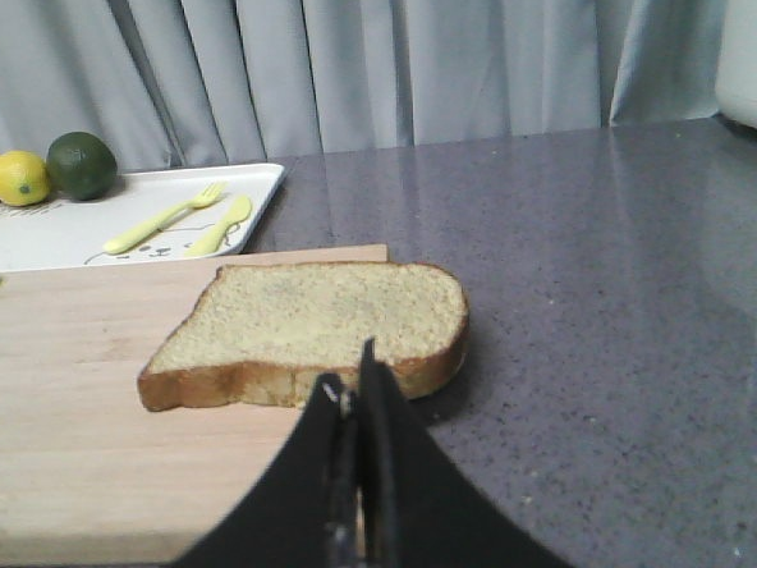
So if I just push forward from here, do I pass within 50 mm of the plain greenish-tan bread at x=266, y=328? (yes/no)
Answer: no
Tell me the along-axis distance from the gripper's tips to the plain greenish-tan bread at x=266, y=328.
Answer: about 16.9 cm
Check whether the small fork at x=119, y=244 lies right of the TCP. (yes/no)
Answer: no
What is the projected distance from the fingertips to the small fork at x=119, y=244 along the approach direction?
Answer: about 37.6 cm
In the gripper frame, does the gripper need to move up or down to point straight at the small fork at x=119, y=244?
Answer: down
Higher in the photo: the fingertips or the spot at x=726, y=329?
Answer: the spot at x=726, y=329
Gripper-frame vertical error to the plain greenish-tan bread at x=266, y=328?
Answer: down: 7.1 cm
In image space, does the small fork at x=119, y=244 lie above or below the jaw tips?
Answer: above
